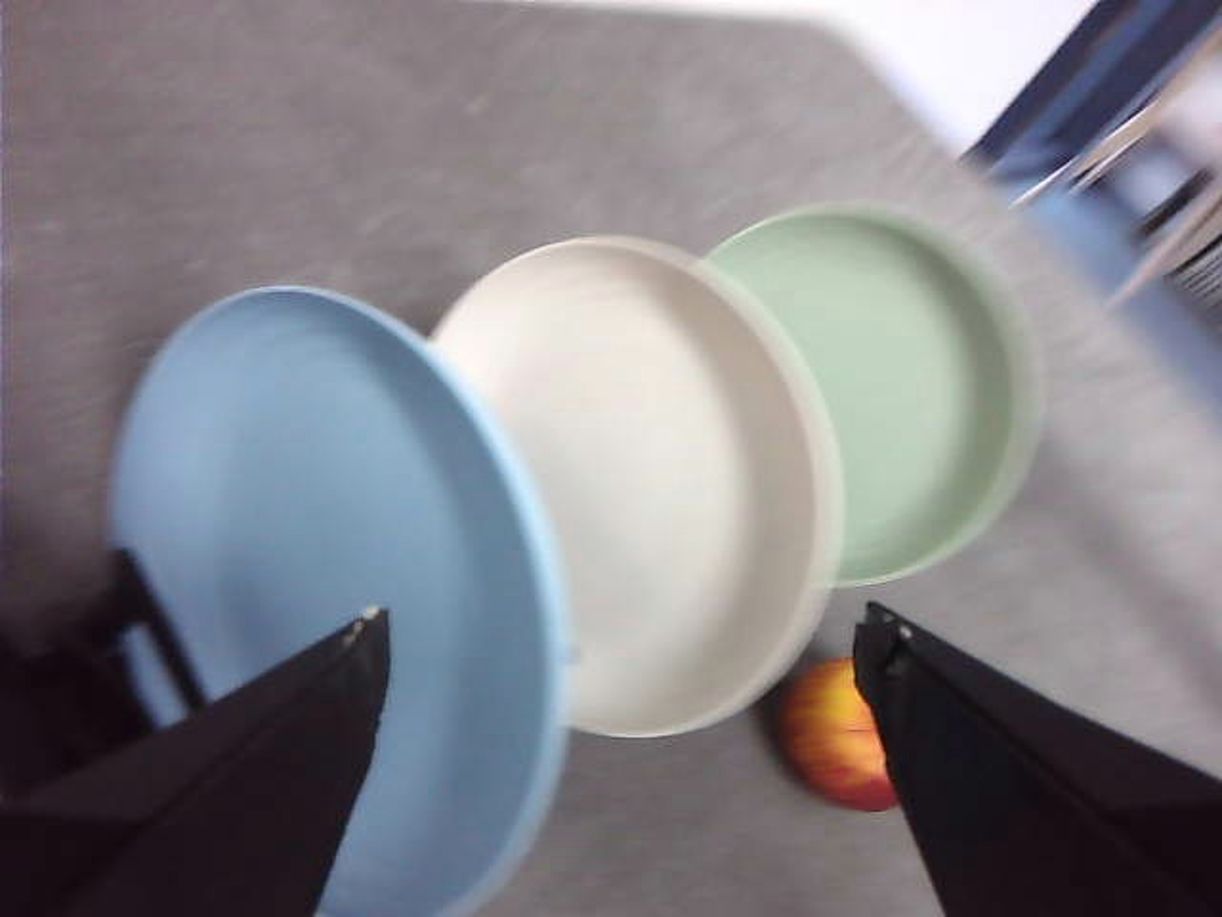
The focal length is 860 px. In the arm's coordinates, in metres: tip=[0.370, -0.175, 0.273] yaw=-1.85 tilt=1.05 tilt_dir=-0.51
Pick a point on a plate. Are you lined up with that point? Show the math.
Plate: at (312, 476)
Going straight down, the gripper lands at: (421, 869)
Gap right in the image ≈ -0.056 m
Gap up in the image ≈ 0.117 m
Image right, in the arm's axes = (cos(yaw), sin(yaw)) = (cos(-1.85), sin(-1.85)) = (-0.276, -0.961)
Image up, in the arm's axes = (-sin(yaw), cos(yaw)) = (0.961, -0.276)
Move = gap right × image right + gap up × image up = -0.056 × (-0.276, -0.961) + 0.117 × (0.961, -0.276) = (0.128, 0.022) m
New position = tip + move = (0.370, -0.175) + (0.128, 0.022) = (0.498, -0.153) m
Length of the move = √(0.128² + 0.022²) = 0.130 m
Lined up (within 0.02 m)? 0.130 ≥ 0.02, so no
